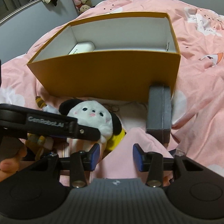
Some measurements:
1. Which is closer to the camera if you compare the white case at pixel x=83, y=48 and the spot at pixel x=152, y=219?
spot at pixel x=152, y=219
2. Which is closer to the camera if you compare the spot at pixel x=131, y=6 and the spot at pixel x=137, y=13?
spot at pixel x=137, y=13
3. Which is closer to the camera if you compare the spot at pixel x=177, y=90 and the spot at pixel x=114, y=107?
spot at pixel x=177, y=90
4. How much distance separates the camera from the spot at pixel x=140, y=33 (millimeters)?
285
5. Q: distance between the white case at pixel x=83, y=48 and the spot at pixel x=177, y=90 (millimeters)?
285
6. From the camera, how far is the spot at pixel x=186, y=29 (millimeters)?
304
7. The spot at pixel x=140, y=33 to the spot at pixel x=186, y=29, how far (millimeters)?
184
